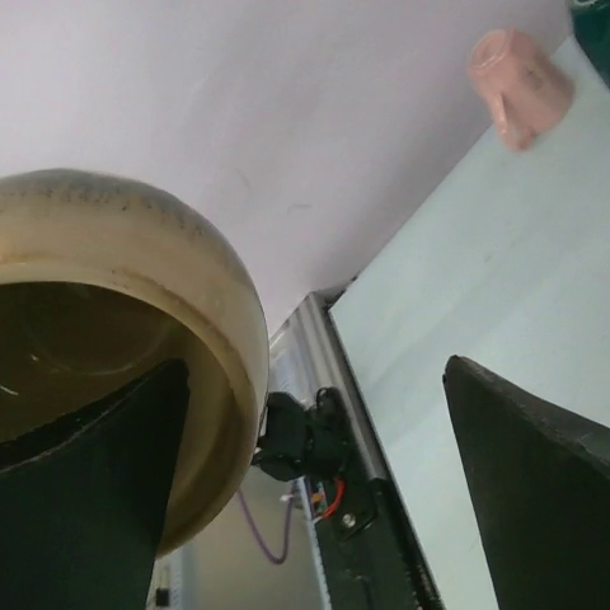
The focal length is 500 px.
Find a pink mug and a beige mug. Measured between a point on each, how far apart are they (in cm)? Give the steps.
Pink mug: pixel (525, 92), depth ≈ 54.2 cm
Beige mug: pixel (70, 324), depth ≈ 15.9 cm
Gap in the image plane ≈ 39.0 cm
Depth gap = 54.2 - 15.9 = 38.3 cm
Straight-line distance = √(gap in the image plane² + depth gap²) = √(39.0² + 38.3²) = 54.7 cm
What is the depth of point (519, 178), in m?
0.588
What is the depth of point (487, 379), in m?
0.119
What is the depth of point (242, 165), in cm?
69.7
